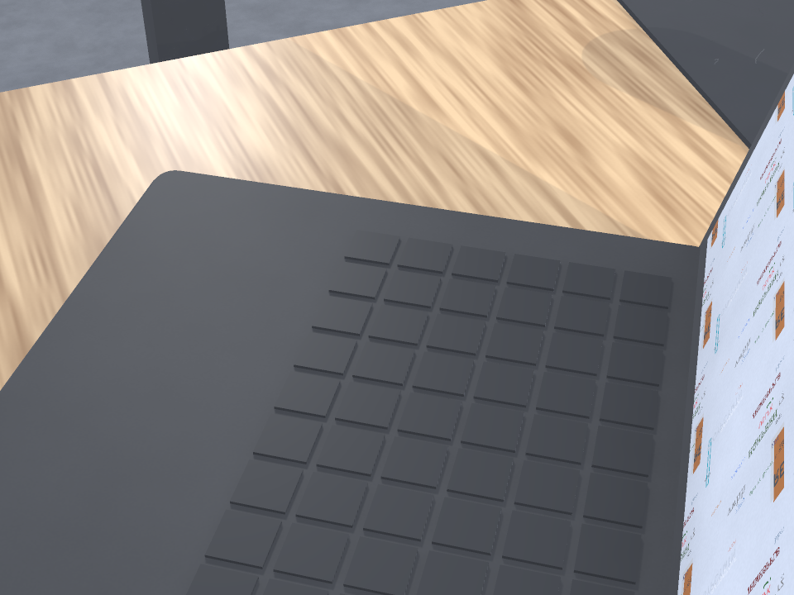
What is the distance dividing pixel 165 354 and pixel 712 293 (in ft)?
0.567

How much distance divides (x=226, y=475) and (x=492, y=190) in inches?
7.15

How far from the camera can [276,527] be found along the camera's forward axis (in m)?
0.322

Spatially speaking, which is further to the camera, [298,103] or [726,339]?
[298,103]

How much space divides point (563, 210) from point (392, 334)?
0.359 feet

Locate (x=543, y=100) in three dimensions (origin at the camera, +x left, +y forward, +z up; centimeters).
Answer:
(-6.4, 52.1, 8.6)

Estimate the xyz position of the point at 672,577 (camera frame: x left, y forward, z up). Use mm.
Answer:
(-71, 309, -72)

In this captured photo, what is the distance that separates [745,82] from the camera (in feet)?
1.734

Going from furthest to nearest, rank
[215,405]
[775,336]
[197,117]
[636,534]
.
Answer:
1. [197,117]
2. [215,405]
3. [636,534]
4. [775,336]

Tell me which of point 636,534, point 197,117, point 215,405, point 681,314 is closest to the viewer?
point 636,534

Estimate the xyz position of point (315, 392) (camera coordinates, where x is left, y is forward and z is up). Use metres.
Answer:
(0.025, 0.362, -0.029)

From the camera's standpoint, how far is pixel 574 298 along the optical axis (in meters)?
0.396

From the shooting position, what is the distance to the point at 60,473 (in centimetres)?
33.8

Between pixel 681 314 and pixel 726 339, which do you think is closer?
pixel 726 339

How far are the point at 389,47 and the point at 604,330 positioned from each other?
0.227m

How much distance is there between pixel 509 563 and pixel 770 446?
82 mm

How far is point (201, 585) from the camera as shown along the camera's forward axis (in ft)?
1.007

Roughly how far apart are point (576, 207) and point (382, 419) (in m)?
0.147

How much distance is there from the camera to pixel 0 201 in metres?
0.462

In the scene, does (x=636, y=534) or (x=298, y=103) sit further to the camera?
(x=298, y=103)

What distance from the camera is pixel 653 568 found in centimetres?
31.3

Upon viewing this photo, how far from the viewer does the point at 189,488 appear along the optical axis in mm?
333

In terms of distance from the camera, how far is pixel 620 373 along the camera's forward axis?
36.8cm
